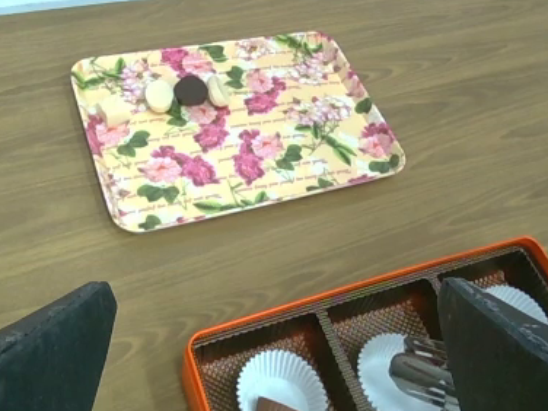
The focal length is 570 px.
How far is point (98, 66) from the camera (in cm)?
56.9
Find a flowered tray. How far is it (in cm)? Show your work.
Position in the image: (302, 131)
Opposite edges: (92, 151), (365, 89)
Size in the image = √((365 - 92)² + (151 - 89)²) = 280 px
Actual size ≈ 29.5 cm
Distance from the camera = focal length · actual size / size in the image = 570 · 29.5 / 280 = 60.1 cm
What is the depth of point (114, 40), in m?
0.604
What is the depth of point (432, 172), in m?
0.592
